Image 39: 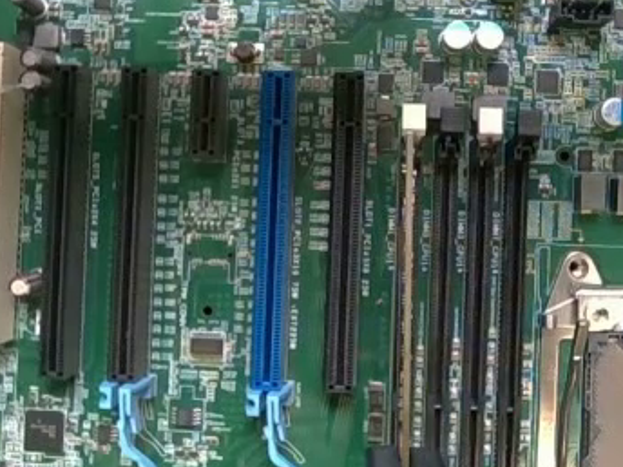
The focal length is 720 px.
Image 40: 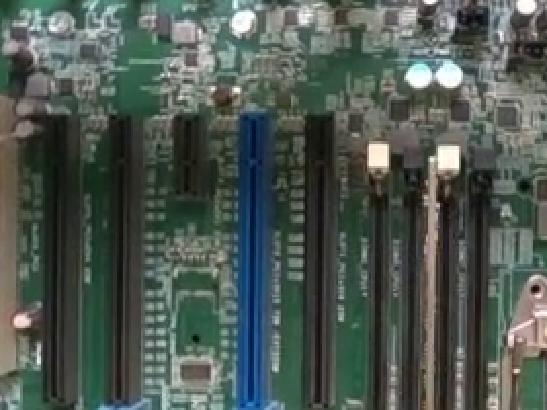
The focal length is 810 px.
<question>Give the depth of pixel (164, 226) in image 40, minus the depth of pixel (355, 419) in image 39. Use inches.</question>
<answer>2.0 inches</answer>
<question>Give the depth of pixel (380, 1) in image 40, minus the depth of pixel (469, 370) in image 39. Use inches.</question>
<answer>1.9 inches</answer>
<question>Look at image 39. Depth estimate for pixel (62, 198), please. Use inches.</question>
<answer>8.4 inches</answer>
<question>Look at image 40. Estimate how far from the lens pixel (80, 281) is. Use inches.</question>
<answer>10.4 inches</answer>
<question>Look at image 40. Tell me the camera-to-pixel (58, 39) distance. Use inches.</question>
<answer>10.6 inches</answer>
